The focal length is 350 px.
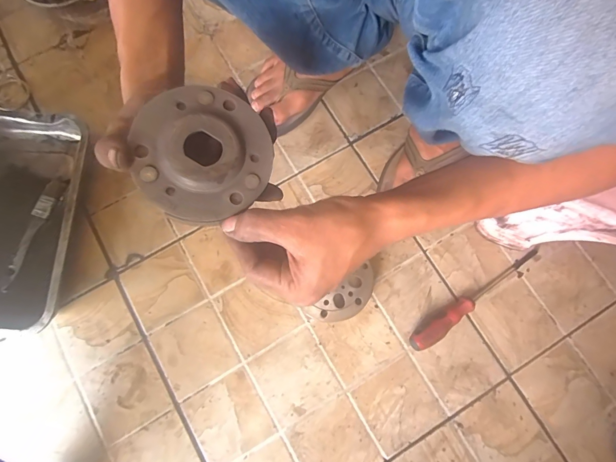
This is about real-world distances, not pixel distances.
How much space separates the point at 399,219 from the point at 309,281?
78 millimetres

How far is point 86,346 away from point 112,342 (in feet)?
0.121

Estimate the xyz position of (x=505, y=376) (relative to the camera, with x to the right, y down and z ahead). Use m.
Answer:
(0.268, 0.197, 0.469)

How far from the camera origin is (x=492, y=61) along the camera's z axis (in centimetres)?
14.6

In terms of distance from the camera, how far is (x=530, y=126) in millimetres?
156

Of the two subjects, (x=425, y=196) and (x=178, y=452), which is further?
(x=178, y=452)

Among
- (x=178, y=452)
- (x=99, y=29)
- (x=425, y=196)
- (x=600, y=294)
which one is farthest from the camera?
(x=99, y=29)

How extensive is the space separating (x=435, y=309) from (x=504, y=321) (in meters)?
0.099

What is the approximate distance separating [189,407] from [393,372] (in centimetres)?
27.7

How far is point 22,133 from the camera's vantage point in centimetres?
52.7

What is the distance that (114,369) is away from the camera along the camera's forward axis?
1.545 ft

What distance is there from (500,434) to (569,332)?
0.173 m

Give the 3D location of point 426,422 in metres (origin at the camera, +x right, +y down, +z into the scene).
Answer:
(0.157, 0.254, 0.458)

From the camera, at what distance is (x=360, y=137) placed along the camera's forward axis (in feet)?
1.803

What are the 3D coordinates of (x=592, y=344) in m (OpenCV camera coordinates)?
(0.397, 0.158, 0.482)

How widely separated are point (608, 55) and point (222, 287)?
1.515 feet

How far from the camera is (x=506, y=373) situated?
471 millimetres

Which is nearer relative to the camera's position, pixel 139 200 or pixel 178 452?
pixel 178 452

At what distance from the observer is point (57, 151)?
0.528 metres

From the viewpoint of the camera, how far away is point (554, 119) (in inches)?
5.82

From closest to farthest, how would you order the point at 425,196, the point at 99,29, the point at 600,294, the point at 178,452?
the point at 425,196, the point at 178,452, the point at 600,294, the point at 99,29

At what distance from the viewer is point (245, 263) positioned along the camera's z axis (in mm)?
260

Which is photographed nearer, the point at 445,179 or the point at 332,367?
the point at 445,179
